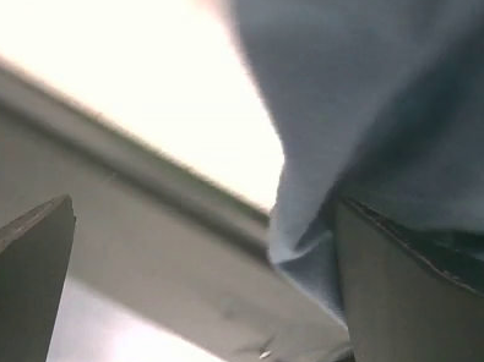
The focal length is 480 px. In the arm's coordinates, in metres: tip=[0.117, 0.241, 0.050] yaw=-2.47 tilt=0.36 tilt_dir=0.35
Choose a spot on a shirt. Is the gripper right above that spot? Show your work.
Shirt: pixel (422, 32)
Where the gripper would land: (234, 126)
Error right in the image ≈ 0.049 m
Error up in the image ≈ 0.053 m
Image right, in the arm's axes = (cos(yaw), sin(yaw)) = (cos(-2.47), sin(-2.47)) = (-0.783, -0.622)
Image up, in the arm's axes = (-sin(yaw), cos(yaw)) = (0.622, -0.783)
Move = error right * image right + error up * image up = 0.049 * (-0.783, -0.622) + 0.053 * (0.622, -0.783) = (-0.005, -0.072) m
New position = tip + move = (0.117, 0.241) + (-0.005, -0.072) = (0.112, 0.169) m
Length of the move = sqrt((-0.005)^2 + (-0.072)^2) = 0.072 m
Lined up (within 0.02 m)? 0.072 >= 0.02, so no
